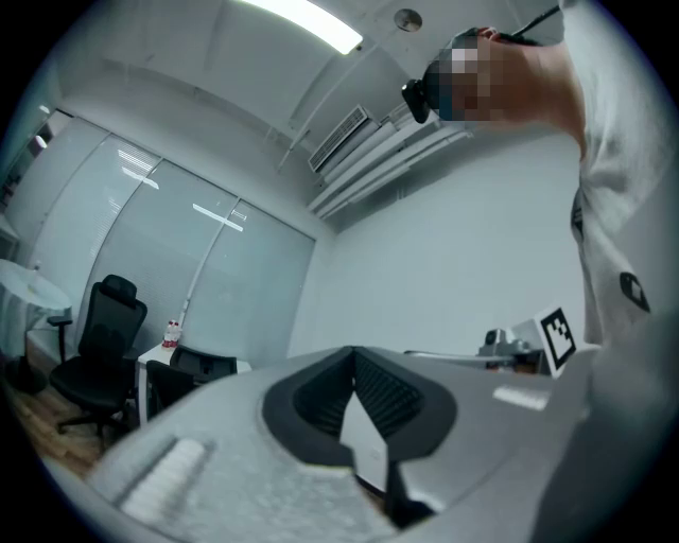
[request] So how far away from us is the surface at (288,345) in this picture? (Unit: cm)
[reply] 154.0 cm
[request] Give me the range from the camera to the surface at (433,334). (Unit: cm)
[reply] 84.8 cm
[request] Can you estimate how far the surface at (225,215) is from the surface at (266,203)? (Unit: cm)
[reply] 49.3 cm
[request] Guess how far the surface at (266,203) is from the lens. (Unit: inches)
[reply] 65.8 in
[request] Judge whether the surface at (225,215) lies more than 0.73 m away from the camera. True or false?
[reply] True
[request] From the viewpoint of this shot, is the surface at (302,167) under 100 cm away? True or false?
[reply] False
